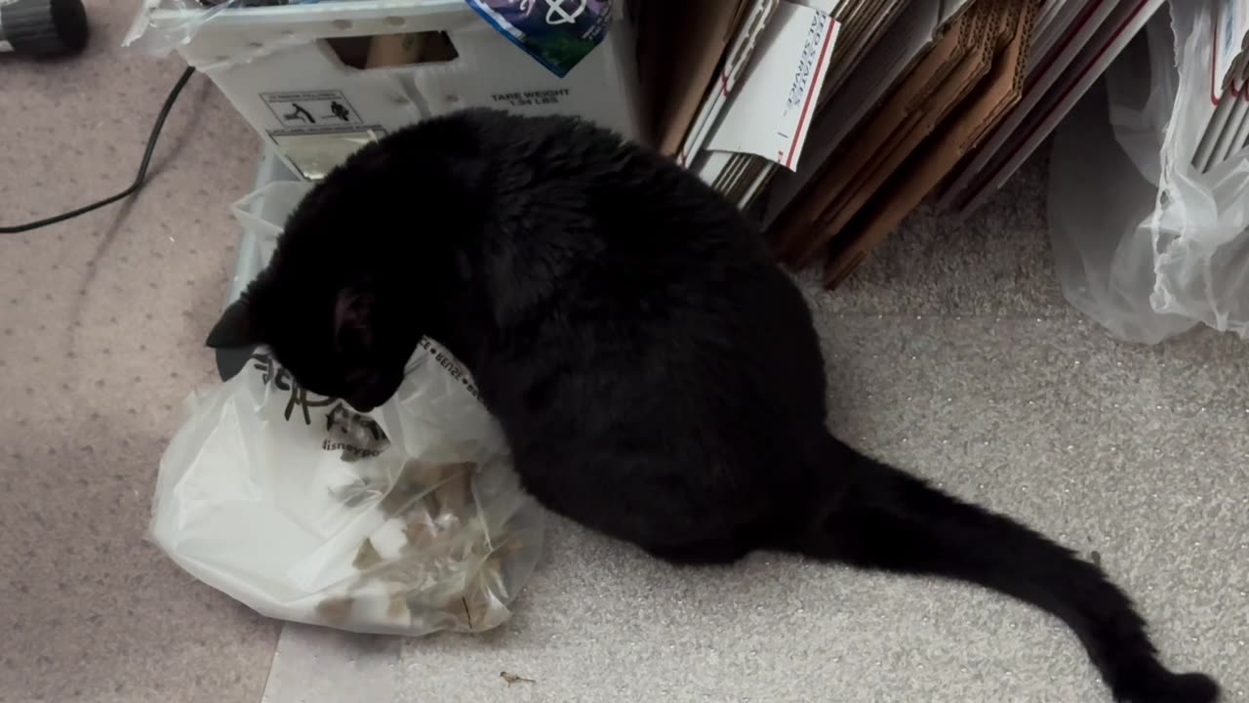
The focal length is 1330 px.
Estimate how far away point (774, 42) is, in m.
0.78
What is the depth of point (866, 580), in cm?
85.5
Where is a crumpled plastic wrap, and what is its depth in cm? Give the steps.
Pixel: (348, 502)
Edges: (161, 472), (540, 532)
Apparent size = √((540 - 161)² + (532 - 472)²) = 384 px
Physical size ≈ 25.0 cm
Distance = focal length · physical size / apparent size = 1330 · 25.0 / 384 = 86.6 cm
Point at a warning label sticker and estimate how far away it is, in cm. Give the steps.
Pixel: (311, 107)
Edges: (265, 103), (359, 112)
Apparent size = √((359 - 265)² + (112 - 103)²) = 94 px
Physical size ≈ 6.2 cm
Distance = focal length · physical size / apparent size = 1330 · 6.2 / 94 = 87.7 cm
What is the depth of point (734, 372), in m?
0.73
